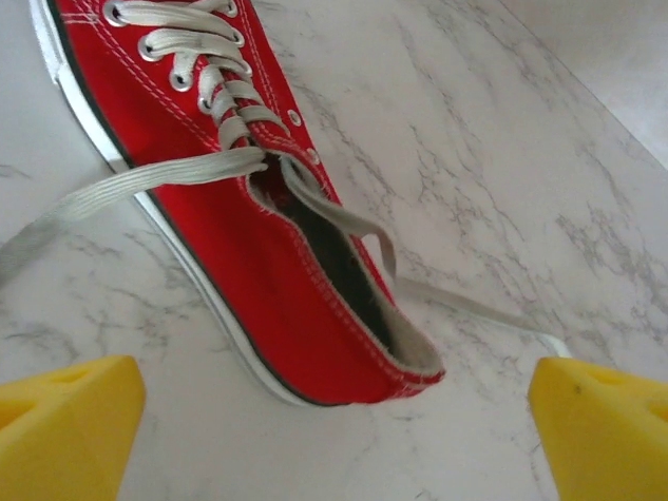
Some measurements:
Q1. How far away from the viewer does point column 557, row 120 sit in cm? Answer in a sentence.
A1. From the viewpoint of this photo, point column 557, row 120 is 36.7 cm away.

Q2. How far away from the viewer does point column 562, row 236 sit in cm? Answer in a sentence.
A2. From the viewpoint of this photo, point column 562, row 236 is 33.4 cm away.

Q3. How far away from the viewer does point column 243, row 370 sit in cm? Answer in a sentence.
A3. From the viewpoint of this photo, point column 243, row 370 is 18.6 cm away.

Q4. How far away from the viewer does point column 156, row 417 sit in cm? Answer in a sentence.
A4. From the viewpoint of this photo, point column 156, row 417 is 16.5 cm away.

